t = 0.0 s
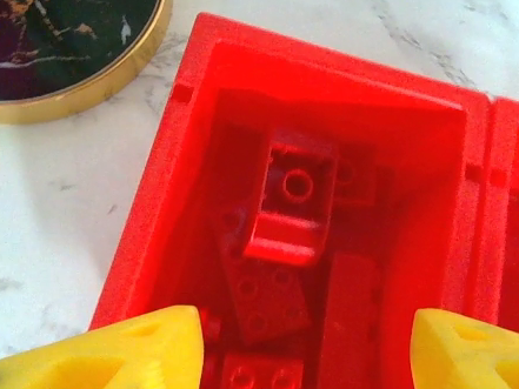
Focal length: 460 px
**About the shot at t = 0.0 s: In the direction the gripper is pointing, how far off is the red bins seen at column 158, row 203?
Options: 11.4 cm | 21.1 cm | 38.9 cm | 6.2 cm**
6.2 cm

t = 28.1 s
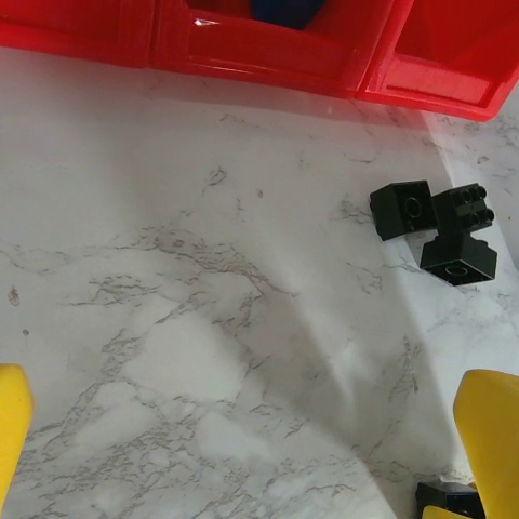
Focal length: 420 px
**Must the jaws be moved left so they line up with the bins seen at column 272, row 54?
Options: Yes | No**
No

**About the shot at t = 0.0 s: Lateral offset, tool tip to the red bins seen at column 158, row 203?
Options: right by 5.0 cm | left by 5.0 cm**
left by 5.0 cm

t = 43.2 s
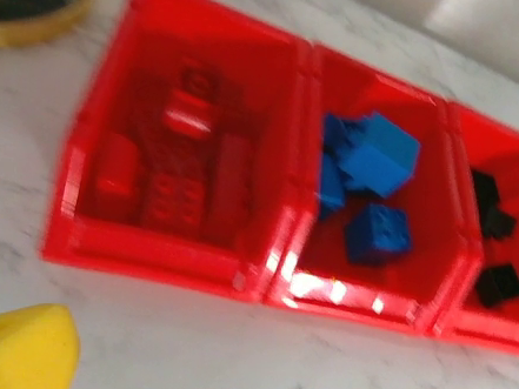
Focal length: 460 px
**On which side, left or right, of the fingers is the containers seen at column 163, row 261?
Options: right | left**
left

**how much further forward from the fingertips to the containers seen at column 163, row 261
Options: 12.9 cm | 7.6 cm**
12.9 cm

